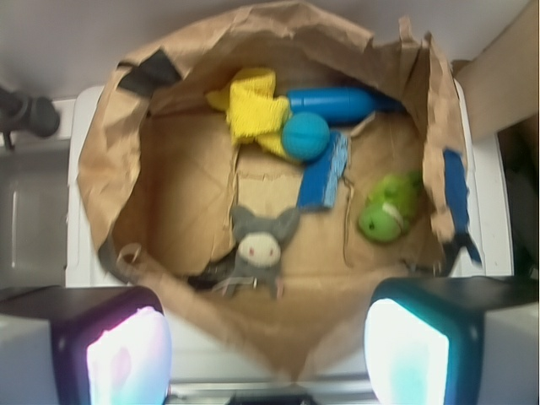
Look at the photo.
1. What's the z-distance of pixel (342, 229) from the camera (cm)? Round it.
26
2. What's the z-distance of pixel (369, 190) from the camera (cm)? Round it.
26
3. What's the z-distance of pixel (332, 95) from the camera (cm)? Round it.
25
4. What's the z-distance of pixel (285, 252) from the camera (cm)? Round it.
26
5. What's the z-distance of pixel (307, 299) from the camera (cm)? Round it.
24
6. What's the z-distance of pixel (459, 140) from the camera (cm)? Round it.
16
